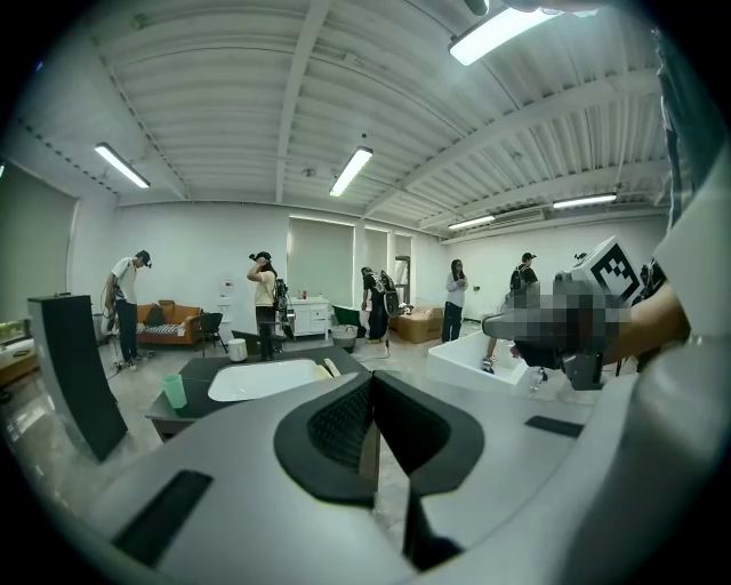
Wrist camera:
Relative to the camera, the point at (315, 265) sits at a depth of 3.70m.
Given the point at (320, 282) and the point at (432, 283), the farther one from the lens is the point at (432, 283).
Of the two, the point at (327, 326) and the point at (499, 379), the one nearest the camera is the point at (499, 379).
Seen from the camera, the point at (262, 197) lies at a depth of 2.81m.
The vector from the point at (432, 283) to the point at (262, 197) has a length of 5.02m.
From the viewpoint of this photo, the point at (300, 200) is 3.18m away.
